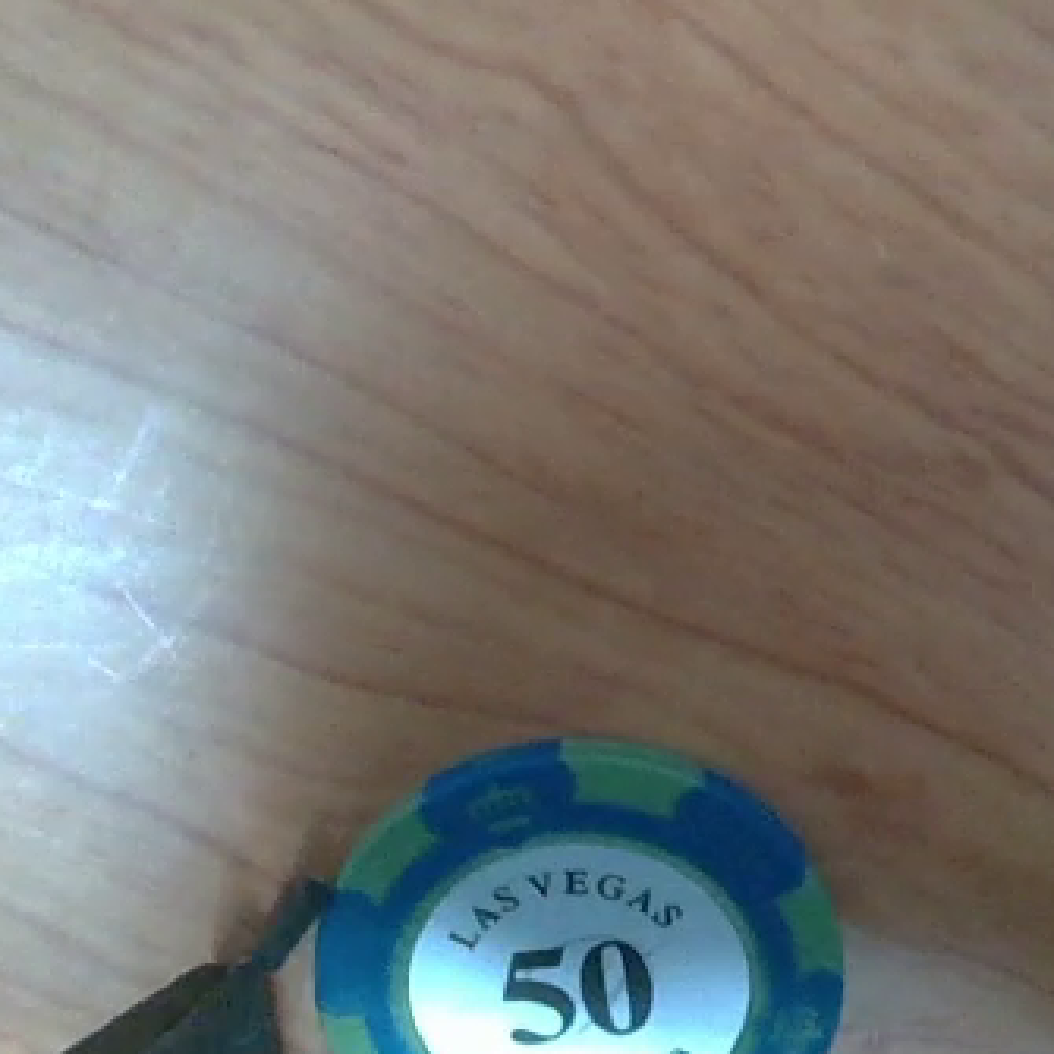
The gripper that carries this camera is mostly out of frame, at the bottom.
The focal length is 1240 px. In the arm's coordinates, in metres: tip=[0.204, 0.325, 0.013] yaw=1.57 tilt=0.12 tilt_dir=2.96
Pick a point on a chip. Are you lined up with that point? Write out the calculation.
Chip: pixel (577, 945)
Where the gripper would land: (694, 1032)
Gap right in the picture ≈ -0.008 m
Gap up in the picture ≈ 0.010 m
Picture right, in the arm's axes = (cos(yaw), sin(yaw)) = (cos(1.57), sin(1.57)) = (0.001, 1.000)
Picture up, in the arm's axes = (-sin(yaw), cos(yaw)) = (-1.000, 0.001)
Move = gap right × picture right + gap up × picture up = -0.008 × (0.001, 1.000) + 0.010 × (-1.000, 0.001) = (-0.010, -0.008) m
Goal = tip + move = (0.204, 0.325) + (-0.010, -0.008) = (0.194, 0.317) m
Distance to move = √((-0.010)² + (-0.008)²) = 0.013 m
Lined up (within 0.02 m)? 0.013 < 0.02, so yes
